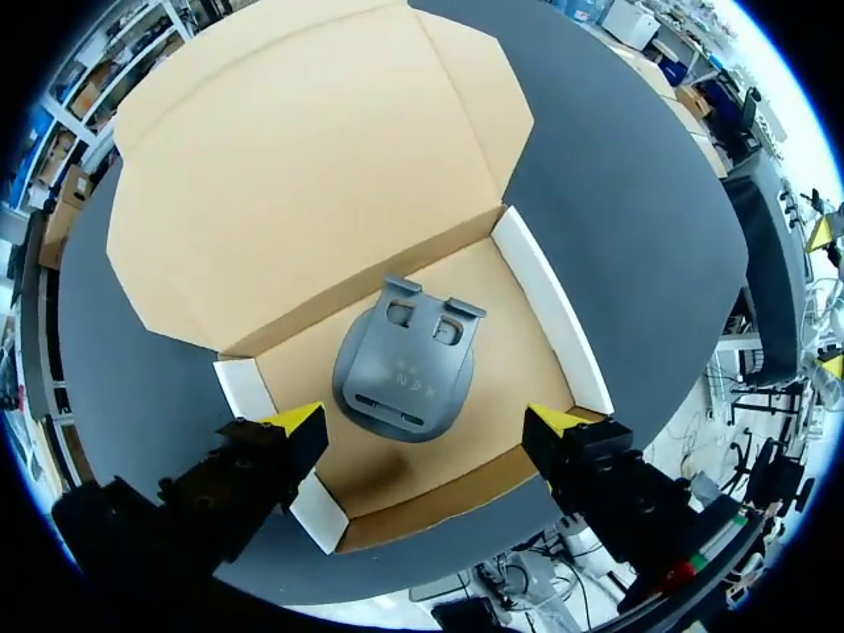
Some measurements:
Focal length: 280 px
the phone stand measured width (cm):
8.2
the open lid observed depth (cm):
11.0
